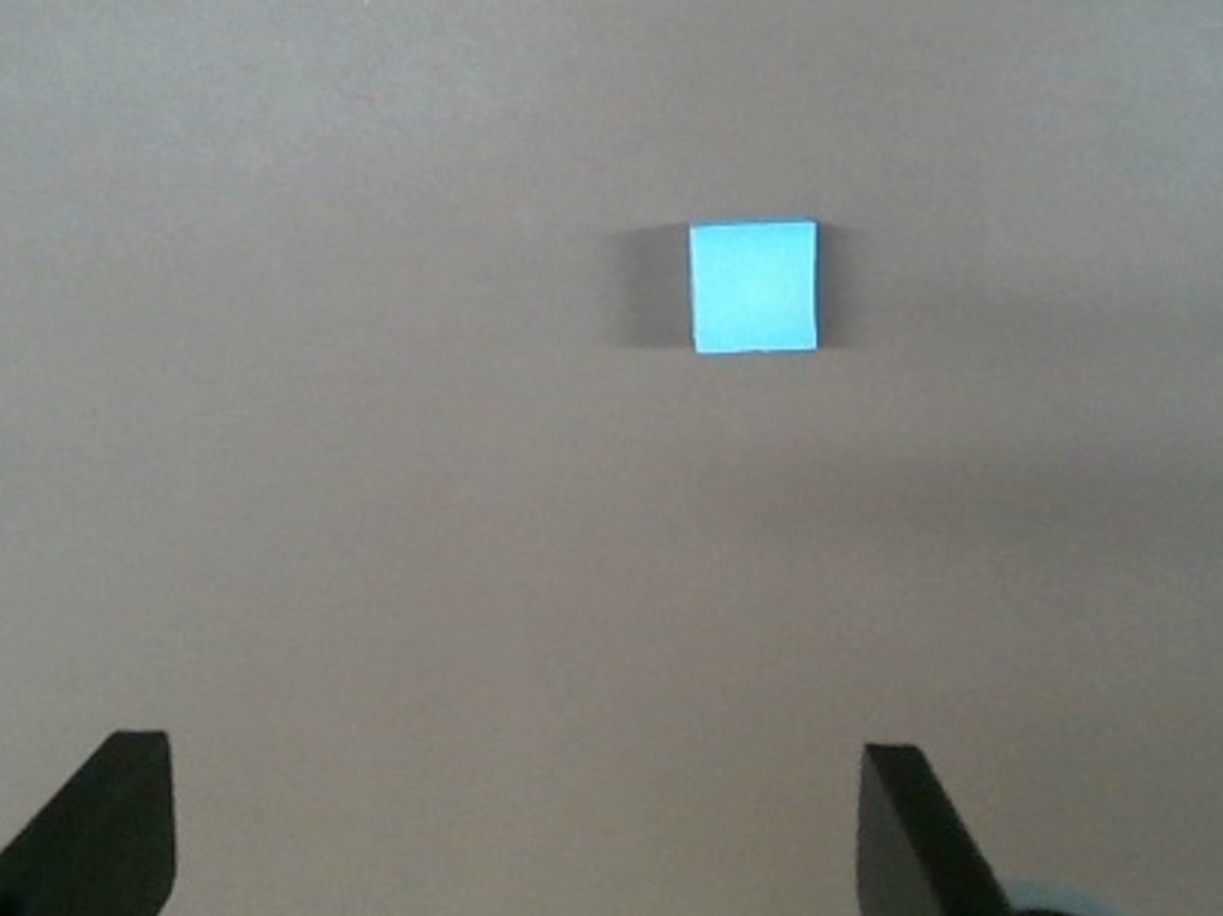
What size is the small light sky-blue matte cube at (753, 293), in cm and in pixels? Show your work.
Actual size ≈ 6.1 cm
Edges: (752, 225), (755, 351)
Size in pixels = √((755 - 752)² + (351 - 225)²) = 126 px
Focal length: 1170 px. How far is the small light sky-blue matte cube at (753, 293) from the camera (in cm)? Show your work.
Distance = focal length × actual size / size in pixels = 1170 × 6.1 / 126 = 56.6 cm
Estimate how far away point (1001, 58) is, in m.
0.595
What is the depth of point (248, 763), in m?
0.686
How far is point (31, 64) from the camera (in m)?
0.622
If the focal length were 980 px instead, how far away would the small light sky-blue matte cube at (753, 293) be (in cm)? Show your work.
Distance = focal length × actual size / size in pixels = 980 × 6.1 / 126 = 47.4 cm
